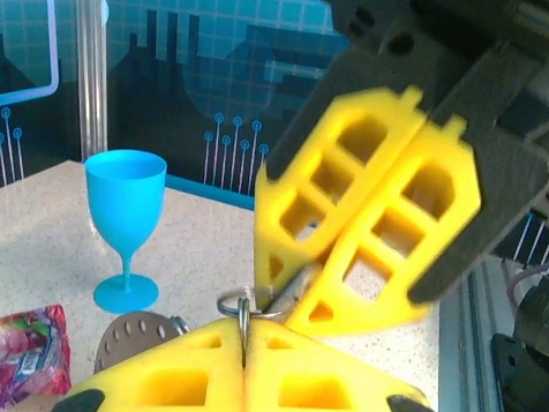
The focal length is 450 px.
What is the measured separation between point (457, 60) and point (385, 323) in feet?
0.197

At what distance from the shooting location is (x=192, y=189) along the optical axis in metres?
0.842

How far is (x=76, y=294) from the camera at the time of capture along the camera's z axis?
1.676 feet

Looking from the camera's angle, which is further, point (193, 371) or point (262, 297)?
point (262, 297)

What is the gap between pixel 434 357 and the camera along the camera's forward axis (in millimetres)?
505

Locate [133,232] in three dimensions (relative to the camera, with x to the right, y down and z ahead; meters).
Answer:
(-0.147, 0.027, 0.457)

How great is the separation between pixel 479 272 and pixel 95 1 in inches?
30.84

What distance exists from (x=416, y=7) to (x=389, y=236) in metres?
0.054

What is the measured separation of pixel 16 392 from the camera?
1.164 feet

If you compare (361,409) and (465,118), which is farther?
(465,118)

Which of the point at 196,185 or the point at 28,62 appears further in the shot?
the point at 196,185

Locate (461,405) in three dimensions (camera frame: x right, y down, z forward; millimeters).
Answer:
(178, 190, 452)

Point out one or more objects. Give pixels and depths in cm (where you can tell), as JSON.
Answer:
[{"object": "keyring", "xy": [243, 309]}, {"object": "blue goblet", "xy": [126, 216], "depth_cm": 44.0}]

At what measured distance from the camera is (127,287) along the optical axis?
1.717 ft

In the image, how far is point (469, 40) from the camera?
0.100 metres

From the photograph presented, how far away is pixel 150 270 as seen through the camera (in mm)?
575

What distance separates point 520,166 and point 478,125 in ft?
0.037

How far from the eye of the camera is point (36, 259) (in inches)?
22.08
